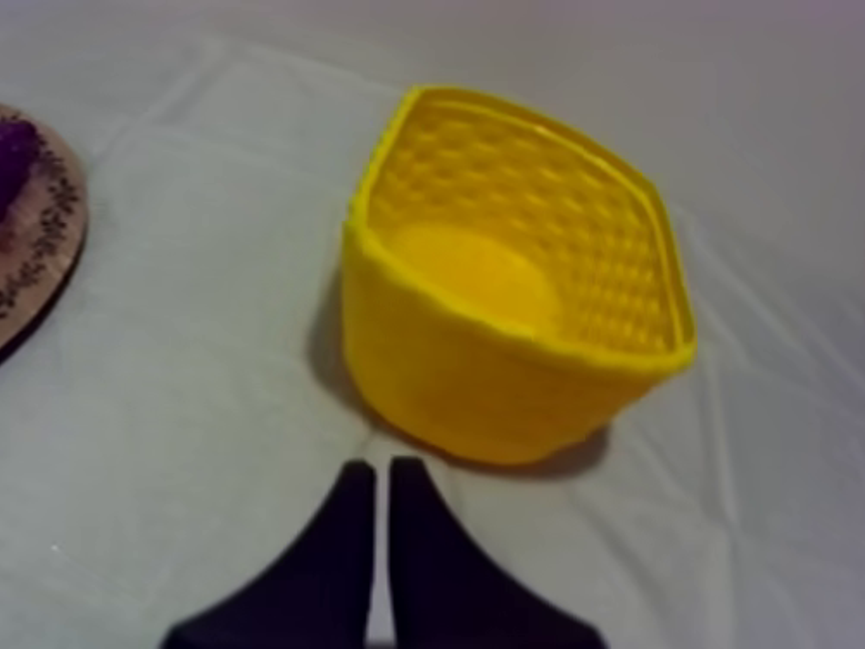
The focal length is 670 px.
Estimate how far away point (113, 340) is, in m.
0.331
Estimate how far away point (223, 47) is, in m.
0.578
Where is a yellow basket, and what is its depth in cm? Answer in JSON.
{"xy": [556, 347], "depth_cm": 27.0}
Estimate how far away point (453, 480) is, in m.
0.342
